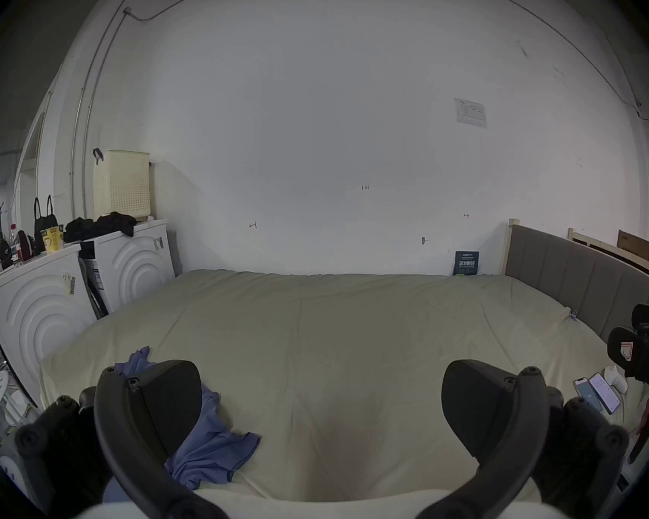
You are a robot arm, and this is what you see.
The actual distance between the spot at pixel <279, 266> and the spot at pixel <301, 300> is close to 464 mm.
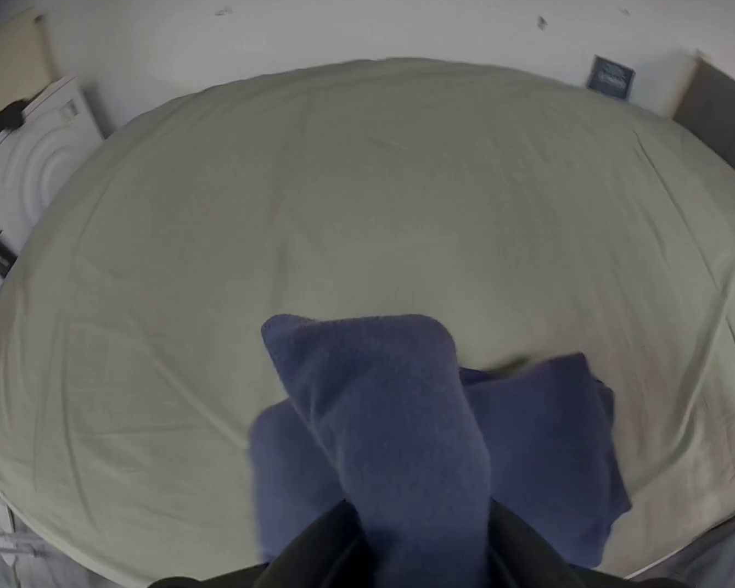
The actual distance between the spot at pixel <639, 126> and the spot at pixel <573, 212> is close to 597 mm.
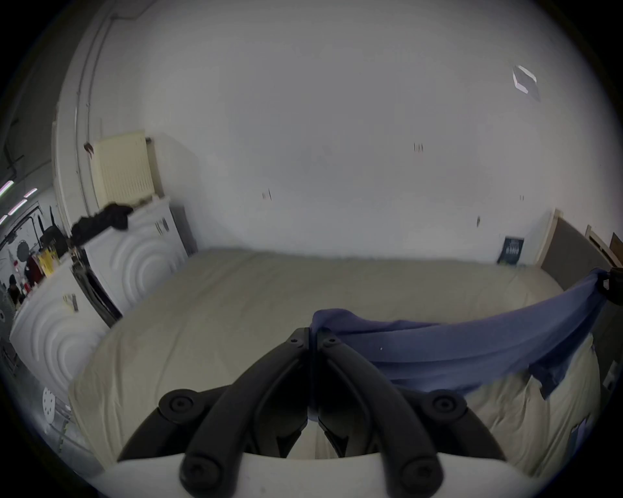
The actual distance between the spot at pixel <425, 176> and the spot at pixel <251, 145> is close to 747 mm.
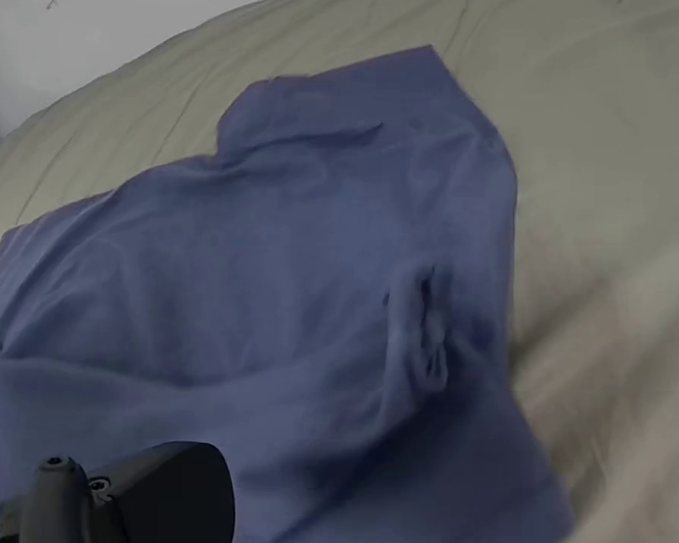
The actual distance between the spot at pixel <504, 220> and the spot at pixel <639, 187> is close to 82 mm.
